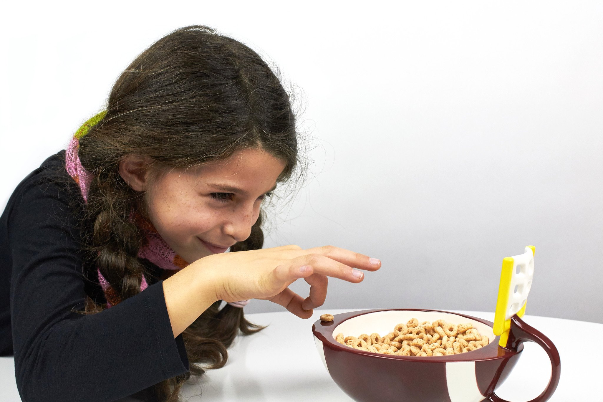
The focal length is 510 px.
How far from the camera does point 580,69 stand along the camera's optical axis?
4.85ft

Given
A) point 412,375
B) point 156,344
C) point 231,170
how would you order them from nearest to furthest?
1. point 412,375
2. point 156,344
3. point 231,170

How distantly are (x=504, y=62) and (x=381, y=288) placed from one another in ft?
2.52

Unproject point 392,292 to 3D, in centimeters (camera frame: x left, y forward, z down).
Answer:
(-29, 163, 29)

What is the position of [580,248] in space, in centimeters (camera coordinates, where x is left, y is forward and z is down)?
(-85, 156, 14)

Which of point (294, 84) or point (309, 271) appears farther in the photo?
point (294, 84)

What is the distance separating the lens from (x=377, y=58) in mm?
1515

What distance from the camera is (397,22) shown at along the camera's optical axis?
1503mm

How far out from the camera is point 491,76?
1.50 m

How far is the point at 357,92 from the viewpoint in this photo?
1524mm

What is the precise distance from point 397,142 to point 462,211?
292mm

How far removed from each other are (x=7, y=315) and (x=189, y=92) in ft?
1.84

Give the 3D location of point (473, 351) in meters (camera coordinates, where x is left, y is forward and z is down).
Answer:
(-0.19, 0.56, 0.16)

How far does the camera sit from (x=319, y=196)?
5.13 feet

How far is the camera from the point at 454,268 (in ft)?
5.23

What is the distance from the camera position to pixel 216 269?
0.67 metres

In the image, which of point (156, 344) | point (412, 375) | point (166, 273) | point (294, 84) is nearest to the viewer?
point (412, 375)

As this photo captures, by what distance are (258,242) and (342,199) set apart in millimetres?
456

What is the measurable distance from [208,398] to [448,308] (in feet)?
3.54

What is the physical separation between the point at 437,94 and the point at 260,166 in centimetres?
87

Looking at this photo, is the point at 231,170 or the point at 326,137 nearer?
the point at 231,170

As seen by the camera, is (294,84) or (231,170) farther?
(294,84)

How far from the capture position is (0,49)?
56.9 inches
